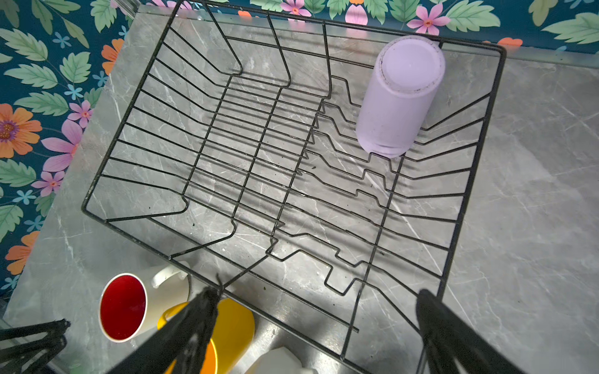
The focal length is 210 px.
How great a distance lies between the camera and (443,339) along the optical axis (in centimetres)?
7.0

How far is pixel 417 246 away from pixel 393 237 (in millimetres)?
34

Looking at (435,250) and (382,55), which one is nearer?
(382,55)

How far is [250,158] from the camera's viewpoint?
0.38 meters

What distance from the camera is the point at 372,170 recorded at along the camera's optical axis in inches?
12.94

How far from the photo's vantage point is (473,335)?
0.07 m

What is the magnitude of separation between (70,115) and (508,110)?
0.92 metres

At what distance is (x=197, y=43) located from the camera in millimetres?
464

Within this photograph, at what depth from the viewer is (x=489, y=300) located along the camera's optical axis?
10.75 inches

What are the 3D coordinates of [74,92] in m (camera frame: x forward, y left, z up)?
(0.515, 0.589, 0.201)

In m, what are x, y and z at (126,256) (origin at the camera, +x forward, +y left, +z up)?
(0.404, 0.362, -0.137)

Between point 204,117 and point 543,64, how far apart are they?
1.871ft

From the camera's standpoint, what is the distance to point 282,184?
357 mm

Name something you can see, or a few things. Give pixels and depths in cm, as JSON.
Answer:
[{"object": "lilac tumbler", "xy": [400, 97], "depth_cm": 19.1}]

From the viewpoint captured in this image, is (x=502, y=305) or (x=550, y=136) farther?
(x=550, y=136)

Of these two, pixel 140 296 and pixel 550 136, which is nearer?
pixel 550 136

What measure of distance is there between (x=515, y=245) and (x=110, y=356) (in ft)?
2.20

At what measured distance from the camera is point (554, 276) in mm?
264
